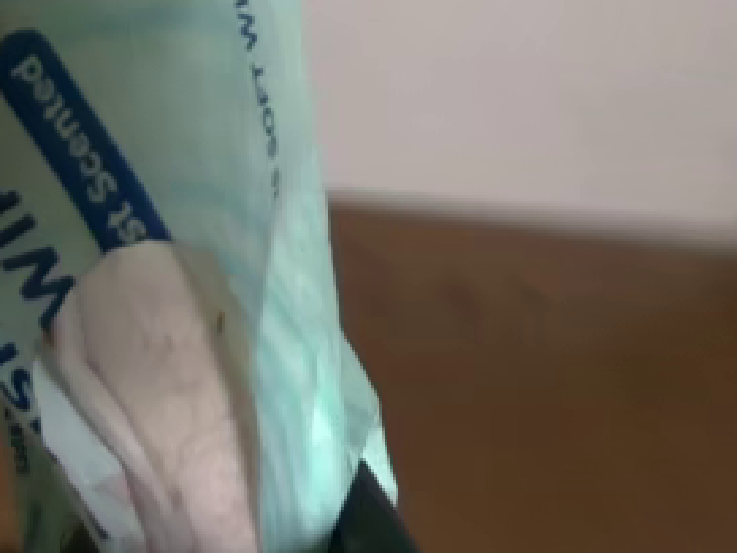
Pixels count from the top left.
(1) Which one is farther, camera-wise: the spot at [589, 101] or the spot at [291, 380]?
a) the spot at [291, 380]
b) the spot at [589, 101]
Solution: b)
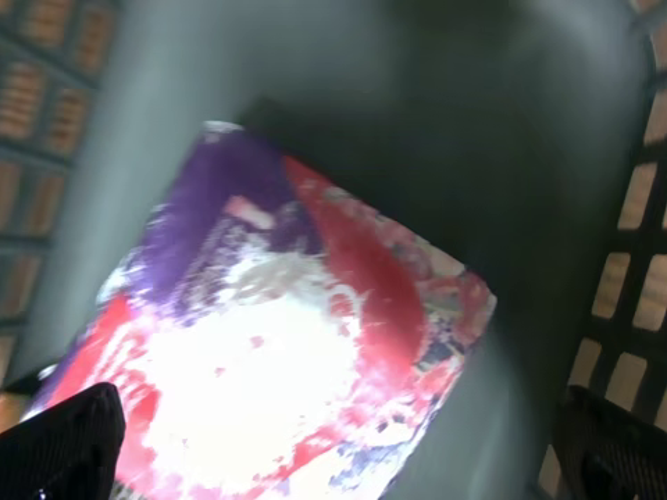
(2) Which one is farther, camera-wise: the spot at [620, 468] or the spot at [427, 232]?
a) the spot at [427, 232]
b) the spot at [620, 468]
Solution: a)
